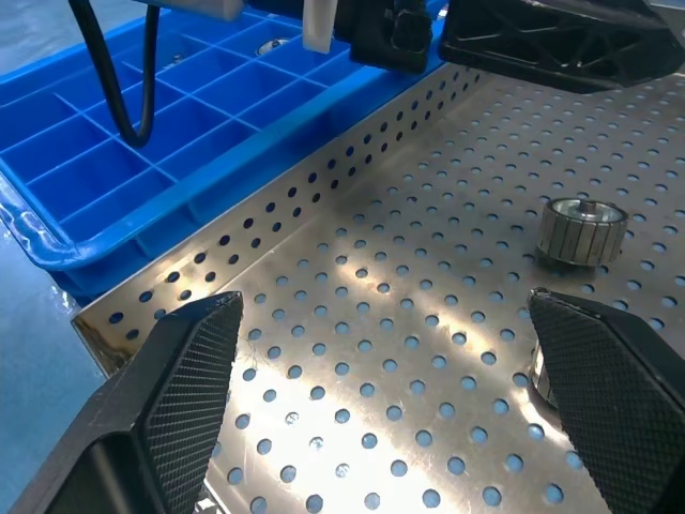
the spot at pixel (678, 160) depth ... 265 mm.
depth offset the spot at pixel (56, 65) relative to the spot at pixel (596, 420) ... 236 mm.
the spot at pixel (366, 410) depth estimate ... 181 mm.
real distance the spot at pixel (596, 420) to the spot at pixel (612, 372) ... 11 mm.
farther from camera (the spot at pixel (183, 297) vs the spot at pixel (612, 372)) ... The spot at pixel (183, 297).
the spot at pixel (343, 452) depth estimate ... 170 mm.
measured distance the spot at pixel (678, 160) to the spot at pixel (343, 452) ... 272 mm.
